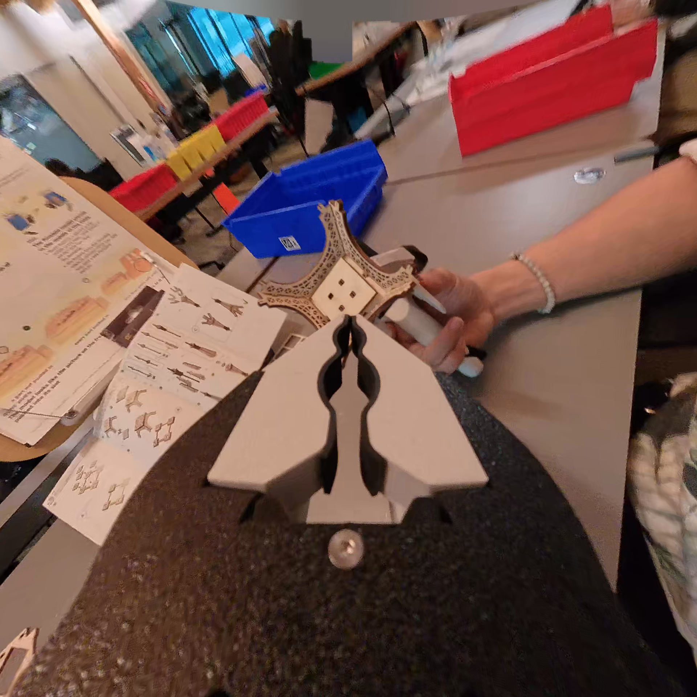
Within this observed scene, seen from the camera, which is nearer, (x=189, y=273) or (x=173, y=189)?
(x=189, y=273)

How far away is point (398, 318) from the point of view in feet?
0.77

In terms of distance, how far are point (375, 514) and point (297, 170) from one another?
71.4cm

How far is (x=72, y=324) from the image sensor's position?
0.39 metres

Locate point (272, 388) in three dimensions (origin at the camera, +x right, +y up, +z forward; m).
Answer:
(-0.023, -0.012, 0.090)

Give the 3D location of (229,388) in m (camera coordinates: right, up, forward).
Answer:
(-0.162, -0.054, 0.398)

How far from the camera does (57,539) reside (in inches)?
15.32

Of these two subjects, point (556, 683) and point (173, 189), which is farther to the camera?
point (173, 189)

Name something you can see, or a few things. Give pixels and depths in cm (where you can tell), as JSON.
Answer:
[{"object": "instruction sheet", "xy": [212, 328], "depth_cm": 41.6}, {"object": "grey table", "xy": [528, 233], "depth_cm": 39.1}, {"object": "blue bin", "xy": [312, 214]}]

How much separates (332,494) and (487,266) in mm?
334

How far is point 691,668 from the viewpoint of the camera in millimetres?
182

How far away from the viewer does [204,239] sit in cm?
336.1

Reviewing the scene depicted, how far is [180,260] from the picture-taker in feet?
1.54

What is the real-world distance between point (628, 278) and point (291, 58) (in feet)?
12.87

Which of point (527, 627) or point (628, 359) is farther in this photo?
point (628, 359)

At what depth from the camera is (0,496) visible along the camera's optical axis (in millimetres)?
1165

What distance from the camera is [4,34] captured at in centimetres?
410.2

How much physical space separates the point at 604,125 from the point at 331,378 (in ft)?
2.24
